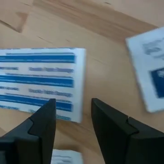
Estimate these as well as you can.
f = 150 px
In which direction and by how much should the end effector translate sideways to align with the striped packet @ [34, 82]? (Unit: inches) 1.3 inches to the left
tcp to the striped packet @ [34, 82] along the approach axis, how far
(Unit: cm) 2.0 centimeters
